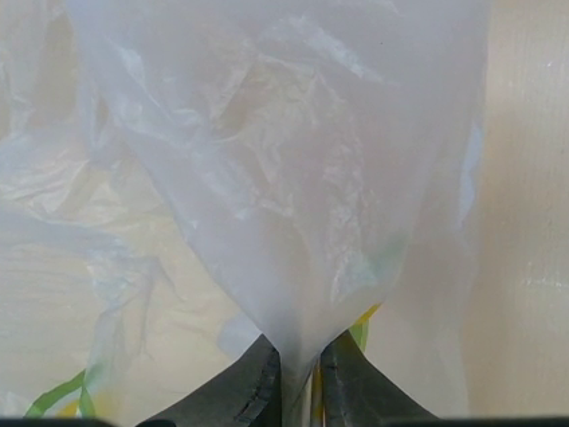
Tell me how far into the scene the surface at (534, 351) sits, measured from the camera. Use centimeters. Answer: Approximately 20.9 cm.
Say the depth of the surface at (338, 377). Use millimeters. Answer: Approximately 98 mm.
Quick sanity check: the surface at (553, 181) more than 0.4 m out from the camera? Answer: No.
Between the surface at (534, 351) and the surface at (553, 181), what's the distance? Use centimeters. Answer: Approximately 6.8 cm.
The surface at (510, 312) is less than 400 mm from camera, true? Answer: Yes.
